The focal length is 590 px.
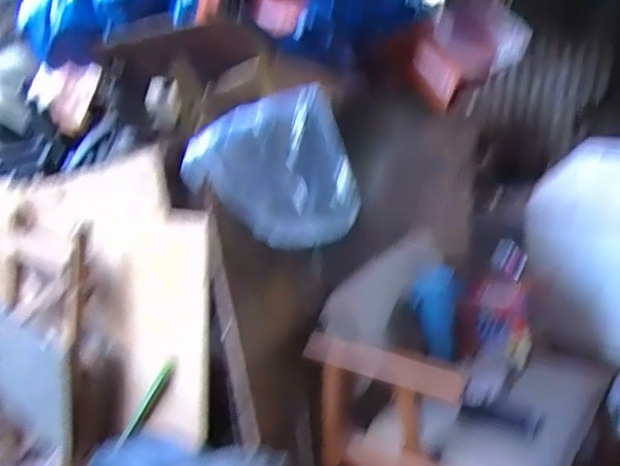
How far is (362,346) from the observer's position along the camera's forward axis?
4.464 feet

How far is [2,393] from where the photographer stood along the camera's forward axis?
2130 mm

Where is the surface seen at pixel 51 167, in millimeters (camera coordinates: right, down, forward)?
(-944, -239, 2142)

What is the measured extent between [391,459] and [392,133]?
81.4 centimetres

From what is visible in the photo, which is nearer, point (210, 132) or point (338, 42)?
point (210, 132)

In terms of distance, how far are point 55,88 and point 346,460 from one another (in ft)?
5.504

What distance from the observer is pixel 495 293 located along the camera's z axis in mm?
1478

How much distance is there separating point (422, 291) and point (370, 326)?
20.8 cm

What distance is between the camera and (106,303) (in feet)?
5.756

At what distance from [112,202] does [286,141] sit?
75.7 cm

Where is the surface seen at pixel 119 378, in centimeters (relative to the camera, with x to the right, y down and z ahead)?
(-57.4, 43.9, 176.3)

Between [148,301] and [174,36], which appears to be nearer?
[174,36]

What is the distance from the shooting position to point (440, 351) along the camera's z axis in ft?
4.963

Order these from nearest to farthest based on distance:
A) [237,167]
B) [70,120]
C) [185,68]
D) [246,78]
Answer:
[237,167], [246,78], [185,68], [70,120]

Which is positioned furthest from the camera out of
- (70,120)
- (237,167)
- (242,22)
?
(70,120)

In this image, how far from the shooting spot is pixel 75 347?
1.708 metres

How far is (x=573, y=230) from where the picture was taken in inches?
64.15

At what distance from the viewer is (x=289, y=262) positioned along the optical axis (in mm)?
1291

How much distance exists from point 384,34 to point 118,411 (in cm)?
132.6

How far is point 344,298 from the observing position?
4.472 ft

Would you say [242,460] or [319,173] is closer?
[319,173]

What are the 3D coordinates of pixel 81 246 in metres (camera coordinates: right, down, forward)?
(-0.661, 0.038, 1.693)

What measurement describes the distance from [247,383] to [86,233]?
2.323 feet
